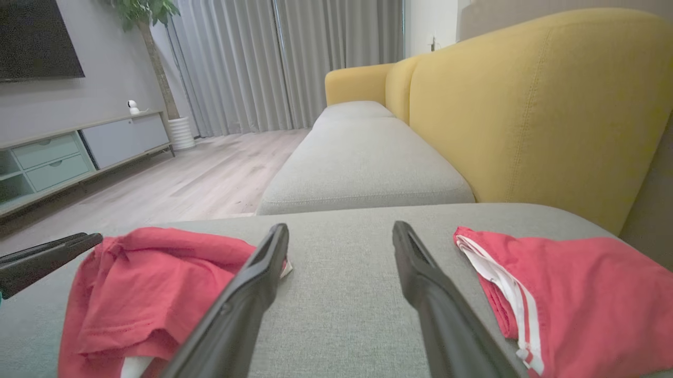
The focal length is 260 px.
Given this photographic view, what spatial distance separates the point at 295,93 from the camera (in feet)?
11.631

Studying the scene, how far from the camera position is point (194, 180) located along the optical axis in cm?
199.3

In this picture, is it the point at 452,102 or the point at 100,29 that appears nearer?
the point at 452,102

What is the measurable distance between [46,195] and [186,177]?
0.852 meters

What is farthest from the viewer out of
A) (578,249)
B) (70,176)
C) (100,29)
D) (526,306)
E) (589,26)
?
(100,29)

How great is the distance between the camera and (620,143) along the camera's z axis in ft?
1.532

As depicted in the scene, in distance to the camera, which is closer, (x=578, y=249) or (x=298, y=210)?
(x=578, y=249)

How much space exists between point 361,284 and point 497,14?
4.542 feet

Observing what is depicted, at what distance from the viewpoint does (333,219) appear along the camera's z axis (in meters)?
0.442

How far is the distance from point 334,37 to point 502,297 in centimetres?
373.0

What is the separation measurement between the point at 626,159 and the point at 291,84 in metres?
3.617

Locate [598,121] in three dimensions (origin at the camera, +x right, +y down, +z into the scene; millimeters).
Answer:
(482, -163, 455)

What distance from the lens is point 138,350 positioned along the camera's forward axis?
18.8cm

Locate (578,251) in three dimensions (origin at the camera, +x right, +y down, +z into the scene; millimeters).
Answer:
(259, 44, 268)

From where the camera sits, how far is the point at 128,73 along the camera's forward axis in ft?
8.757

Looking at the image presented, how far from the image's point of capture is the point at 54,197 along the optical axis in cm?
197.2

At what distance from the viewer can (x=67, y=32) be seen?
1.966m

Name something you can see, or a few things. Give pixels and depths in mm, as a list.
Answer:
- garment [148, 283]: 218 mm
- yellow backrest [526, 115]: 483 mm
